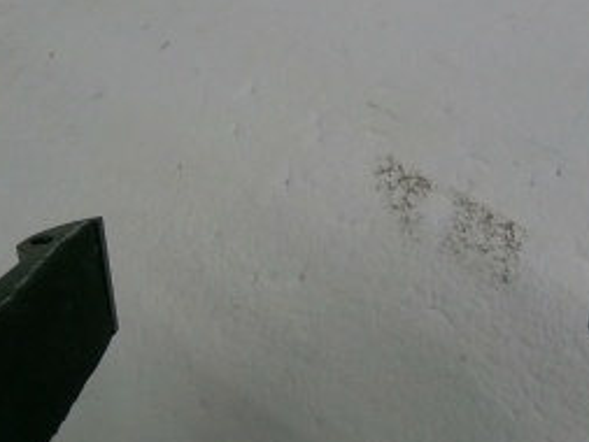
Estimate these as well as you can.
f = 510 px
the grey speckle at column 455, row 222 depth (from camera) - 0.155 meters.
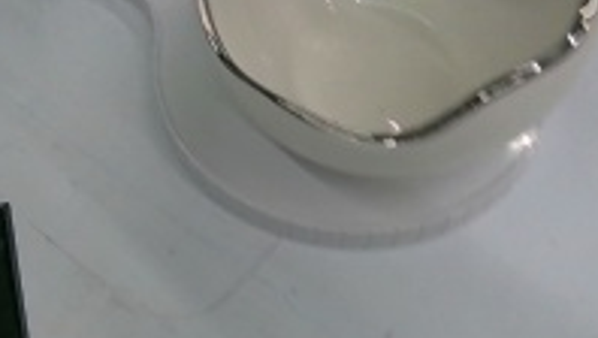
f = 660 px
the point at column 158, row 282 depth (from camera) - 0.244 meters.
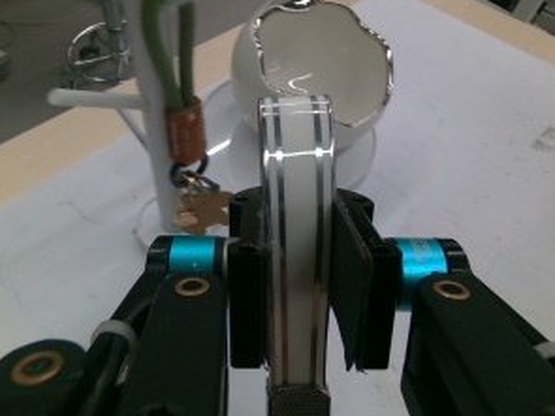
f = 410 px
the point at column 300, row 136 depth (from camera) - 0.081 meters.
